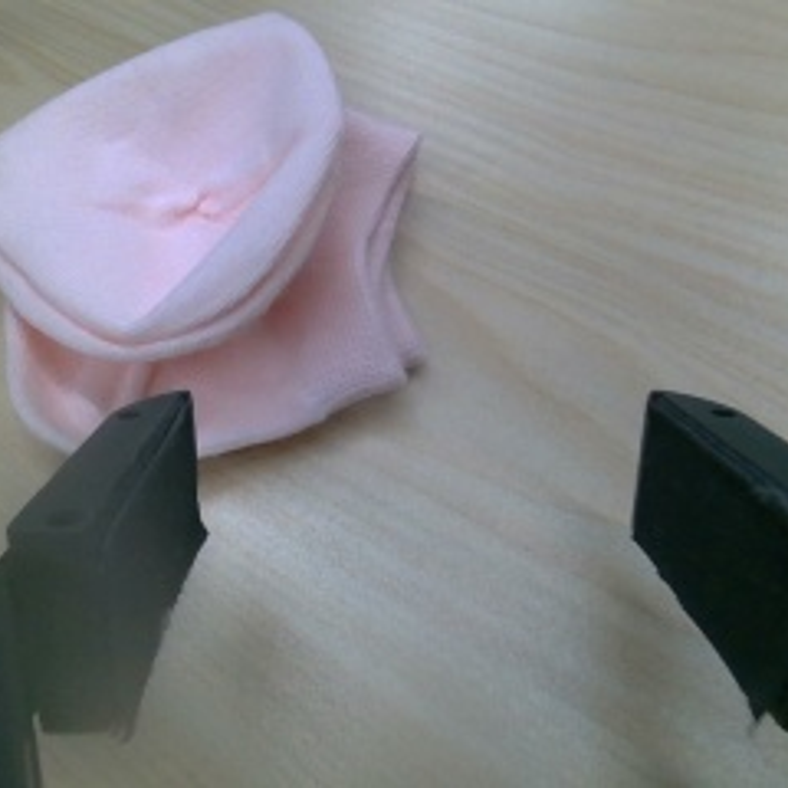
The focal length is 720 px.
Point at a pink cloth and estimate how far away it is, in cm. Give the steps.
Position in the image: (182, 201)
Edges: (9, 296), (406, 190)
Size in pixels = √((406 − 9)² + (296 − 190)²) = 411 px
Real size ≈ 8.7 cm
Depth = focal length × real size ÷ size in pixels = 720 × 8.7 ÷ 411 = 15.2 cm
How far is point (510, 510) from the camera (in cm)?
12.4
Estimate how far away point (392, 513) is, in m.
0.125
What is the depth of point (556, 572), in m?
0.117
